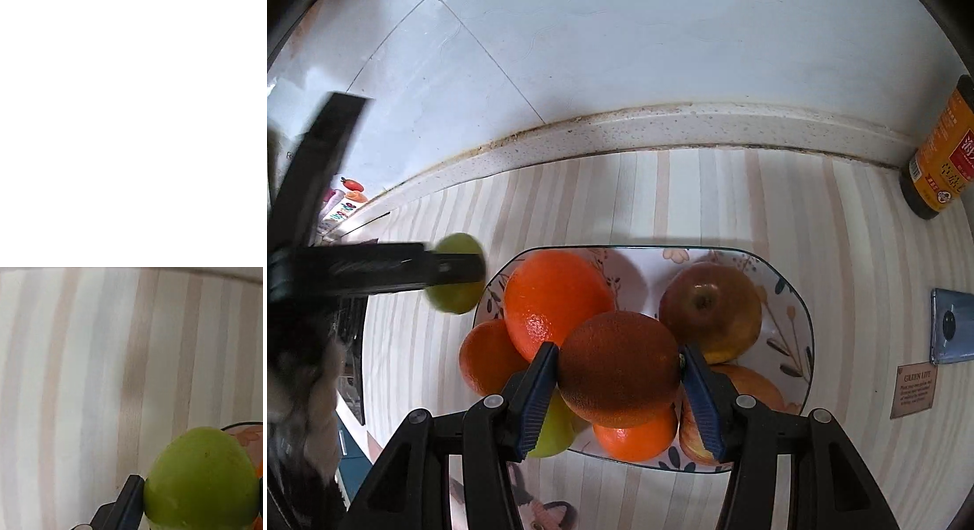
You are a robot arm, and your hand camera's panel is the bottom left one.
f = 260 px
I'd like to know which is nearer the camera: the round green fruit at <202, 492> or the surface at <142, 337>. round green fruit at <202, 492>
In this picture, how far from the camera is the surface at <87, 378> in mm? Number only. 188
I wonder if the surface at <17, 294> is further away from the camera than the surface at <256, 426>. yes
